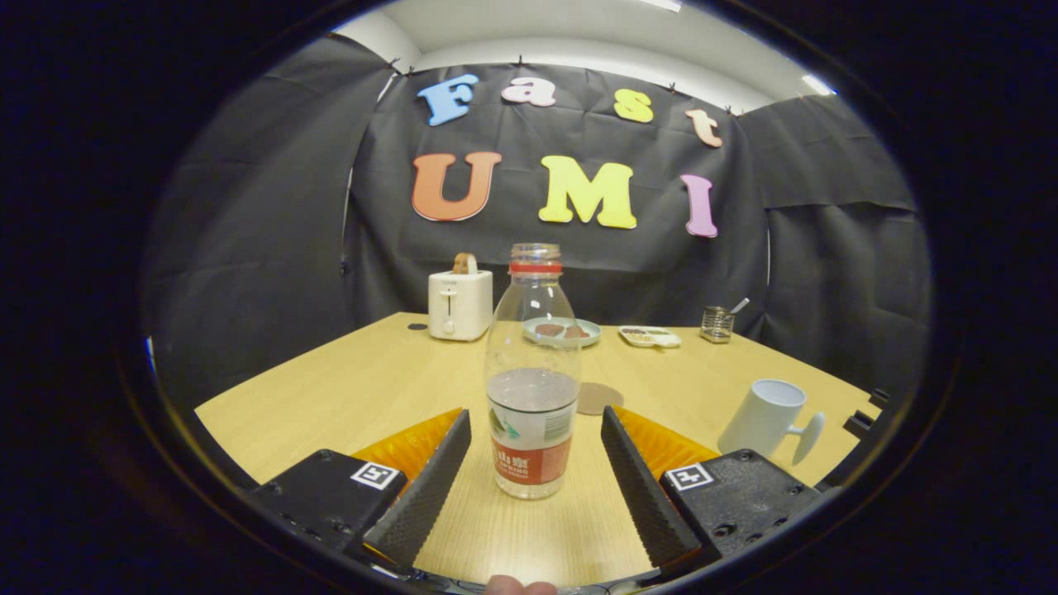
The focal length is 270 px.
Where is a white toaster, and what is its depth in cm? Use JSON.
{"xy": [460, 290], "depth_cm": 56.0}
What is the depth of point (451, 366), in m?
0.457
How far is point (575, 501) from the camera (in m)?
0.173
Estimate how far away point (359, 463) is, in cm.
6.6
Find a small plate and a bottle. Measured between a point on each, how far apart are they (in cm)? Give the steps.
Small plate: pixel (589, 327), depth: about 72.1 cm
Bottle: pixel (531, 356), depth: about 15.0 cm
Offset across the image: about 15.0 cm
Depth offset = 72.1 - 15.0 = 57.1 cm
Straight-line distance = sqrt(offset across the image^2 + depth offset^2) = sqrt(15.0^2 + 57.1^2) = 59.0 cm
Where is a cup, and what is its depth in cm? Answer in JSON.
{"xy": [717, 319], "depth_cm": 66.0}
